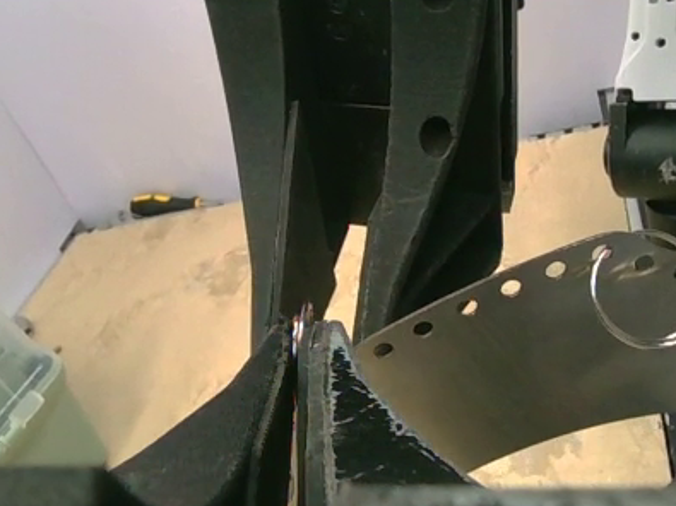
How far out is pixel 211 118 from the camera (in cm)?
92.5

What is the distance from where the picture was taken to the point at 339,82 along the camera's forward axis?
7.71 inches

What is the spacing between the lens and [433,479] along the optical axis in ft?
0.263

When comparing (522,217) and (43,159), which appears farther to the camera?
(43,159)

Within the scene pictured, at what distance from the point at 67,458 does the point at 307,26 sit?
0.498 m

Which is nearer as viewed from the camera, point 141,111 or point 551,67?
point 551,67

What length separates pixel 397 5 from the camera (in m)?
0.163

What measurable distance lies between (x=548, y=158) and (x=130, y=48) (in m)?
0.509

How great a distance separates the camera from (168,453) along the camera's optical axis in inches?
3.44

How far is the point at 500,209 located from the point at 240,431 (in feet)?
0.438

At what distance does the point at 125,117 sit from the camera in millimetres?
951

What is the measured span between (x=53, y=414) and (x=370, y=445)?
0.532 metres

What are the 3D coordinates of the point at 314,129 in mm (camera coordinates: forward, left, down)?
(198, 6, -34)

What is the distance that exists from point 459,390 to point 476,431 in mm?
10

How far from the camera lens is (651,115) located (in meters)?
0.471

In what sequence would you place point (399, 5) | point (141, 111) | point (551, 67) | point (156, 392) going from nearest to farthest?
point (399, 5) < point (156, 392) < point (551, 67) < point (141, 111)

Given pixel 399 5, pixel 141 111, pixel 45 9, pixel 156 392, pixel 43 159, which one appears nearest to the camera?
pixel 399 5

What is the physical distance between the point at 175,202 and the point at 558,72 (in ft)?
1.729

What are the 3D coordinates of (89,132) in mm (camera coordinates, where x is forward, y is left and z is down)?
(982, 333, -162)

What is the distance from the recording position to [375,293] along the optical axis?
0.583 feet

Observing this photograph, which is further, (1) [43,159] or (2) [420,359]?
(1) [43,159]

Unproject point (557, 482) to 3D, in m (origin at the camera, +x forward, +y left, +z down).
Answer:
(0.468, -0.138, 0.144)

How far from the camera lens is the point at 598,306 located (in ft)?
0.540
